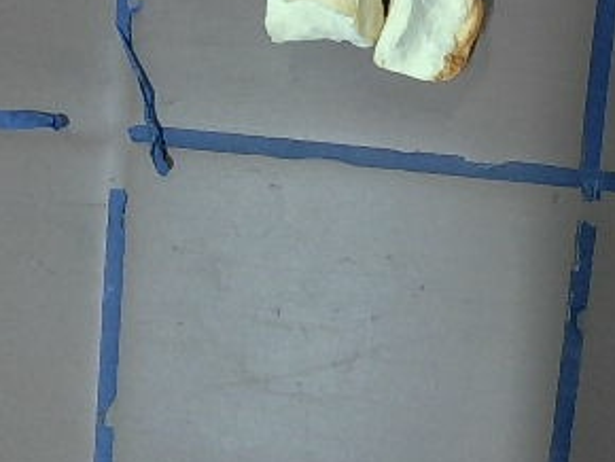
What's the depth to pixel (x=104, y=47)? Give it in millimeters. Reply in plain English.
The z-distance from the camera to pixel (x=104, y=47) is 504 millimeters.
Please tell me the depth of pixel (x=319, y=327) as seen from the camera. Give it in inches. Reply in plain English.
Pixel (x=319, y=327) lies at roughly 20.3 inches from the camera.
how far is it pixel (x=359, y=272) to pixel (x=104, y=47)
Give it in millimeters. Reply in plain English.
Taking depth into account, pixel (x=359, y=272) and pixel (x=104, y=47) are 173 millimeters apart.
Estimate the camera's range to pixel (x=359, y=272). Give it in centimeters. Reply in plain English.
Pixel (x=359, y=272) appears at a camera distance of 50.6 centimeters.
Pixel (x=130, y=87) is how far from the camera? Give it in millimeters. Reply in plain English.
Pixel (x=130, y=87) appears at a camera distance of 506 millimeters.
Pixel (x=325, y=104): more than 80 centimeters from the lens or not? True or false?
false
